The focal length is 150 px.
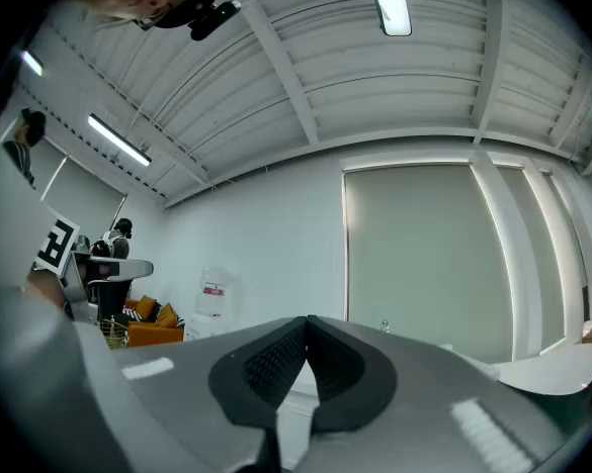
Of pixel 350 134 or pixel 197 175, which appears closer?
pixel 350 134

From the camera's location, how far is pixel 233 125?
1550 millimetres

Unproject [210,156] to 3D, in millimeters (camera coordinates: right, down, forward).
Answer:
(-1270, -1188, 1984)

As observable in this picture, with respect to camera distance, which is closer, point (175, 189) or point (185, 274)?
point (185, 274)

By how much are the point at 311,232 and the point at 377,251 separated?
601mm

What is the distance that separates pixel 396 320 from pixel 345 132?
73.36 inches

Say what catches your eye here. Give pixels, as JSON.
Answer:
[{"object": "white ribbed ceiling", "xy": [316, 92]}]

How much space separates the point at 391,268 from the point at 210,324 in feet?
5.29

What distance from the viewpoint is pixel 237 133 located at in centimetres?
165.3

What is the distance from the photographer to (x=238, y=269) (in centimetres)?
149.6

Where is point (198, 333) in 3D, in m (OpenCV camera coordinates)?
(-0.844, 0.814, 1.061)

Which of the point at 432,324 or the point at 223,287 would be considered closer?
the point at 432,324

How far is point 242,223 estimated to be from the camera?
174.5cm

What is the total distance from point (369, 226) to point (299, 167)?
1089 millimetres

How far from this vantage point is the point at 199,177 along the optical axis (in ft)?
7.25

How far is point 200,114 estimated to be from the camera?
1.38 metres

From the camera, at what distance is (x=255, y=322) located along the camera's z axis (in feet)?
3.91

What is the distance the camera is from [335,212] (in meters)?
1.30
